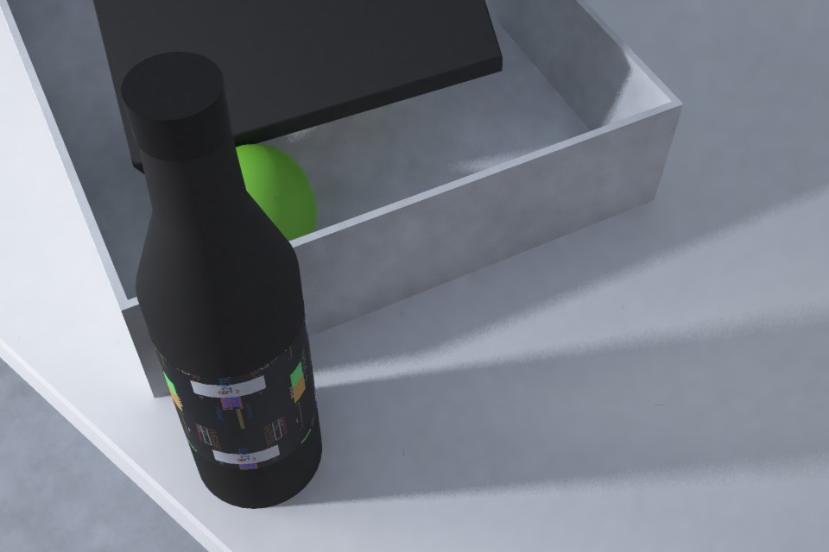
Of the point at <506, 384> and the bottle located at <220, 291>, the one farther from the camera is the point at <506, 384>.
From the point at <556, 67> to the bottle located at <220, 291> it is 34.7 cm.
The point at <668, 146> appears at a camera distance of 54.4 cm.
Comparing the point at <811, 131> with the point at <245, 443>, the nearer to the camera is the point at <245, 443>.
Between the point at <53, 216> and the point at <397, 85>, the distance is 21.5 cm.
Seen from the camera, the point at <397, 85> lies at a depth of 50.7 cm.
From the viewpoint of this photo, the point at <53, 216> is 56.7 cm away.
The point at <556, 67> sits 62.1 cm from the camera.
